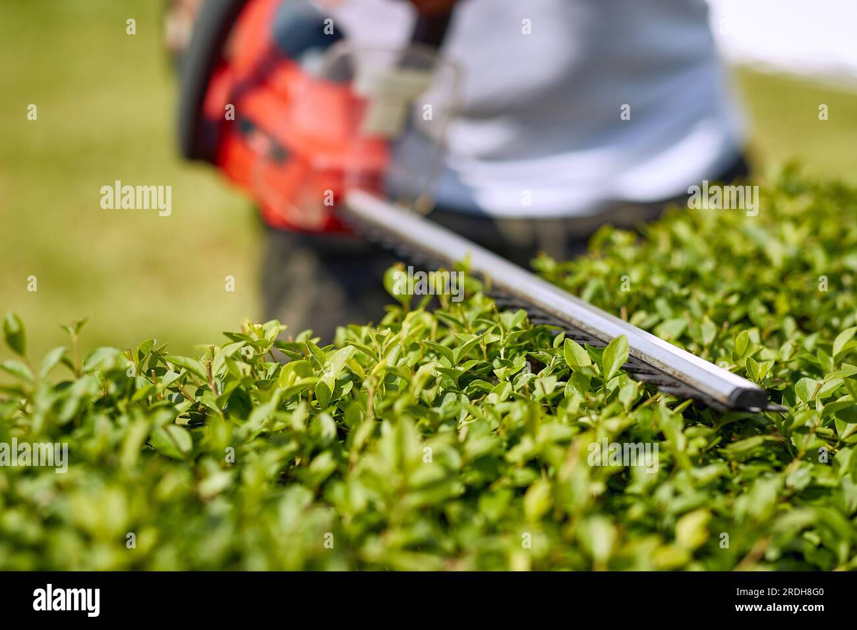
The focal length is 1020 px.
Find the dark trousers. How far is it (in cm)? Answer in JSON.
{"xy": [362, 264], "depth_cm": 87.9}
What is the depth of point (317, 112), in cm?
79.5
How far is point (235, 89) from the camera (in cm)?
84.7
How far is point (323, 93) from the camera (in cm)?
79.4
